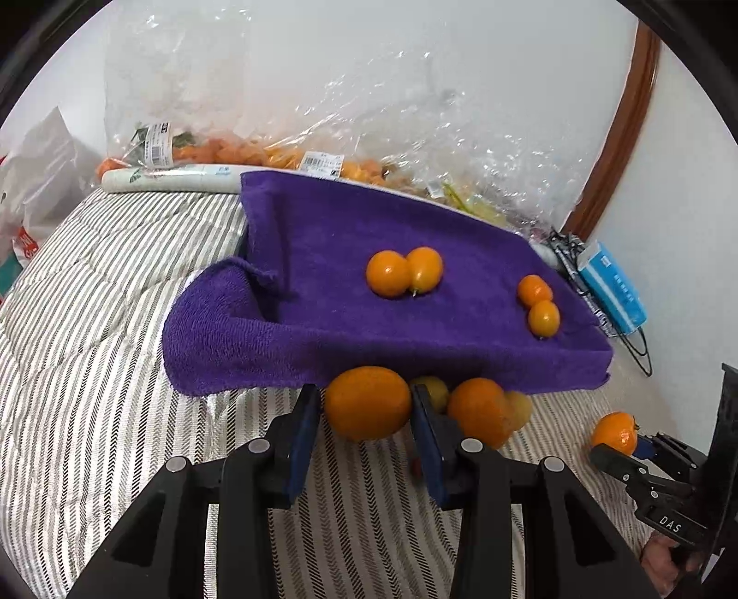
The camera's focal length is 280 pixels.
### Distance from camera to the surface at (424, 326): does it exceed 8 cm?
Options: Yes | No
Yes

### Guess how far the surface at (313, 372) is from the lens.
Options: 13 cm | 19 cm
13 cm

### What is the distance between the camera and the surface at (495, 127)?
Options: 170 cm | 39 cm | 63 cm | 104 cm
39 cm

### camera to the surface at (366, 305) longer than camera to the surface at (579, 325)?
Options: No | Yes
No

